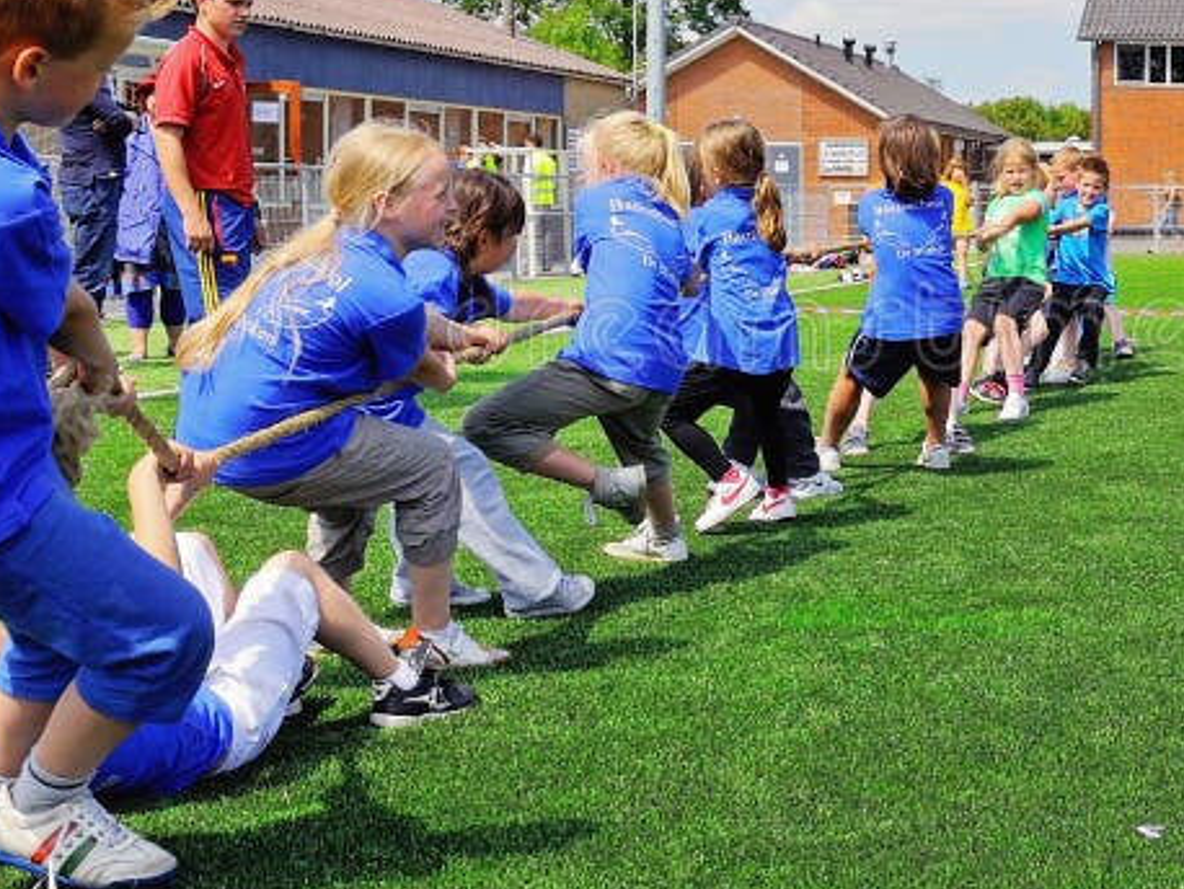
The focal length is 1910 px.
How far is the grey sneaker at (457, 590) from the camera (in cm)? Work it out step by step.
Opposite edges: (388, 589), (494, 599)
True size across the view ≈ 33.4 cm
Size in the image = sqrt((494 - 388)^2 + (599 - 589)^2) = 106 px
Depth = focal length * true size / size in the image = 1910 * 33.4 / 106 = 601.8 cm
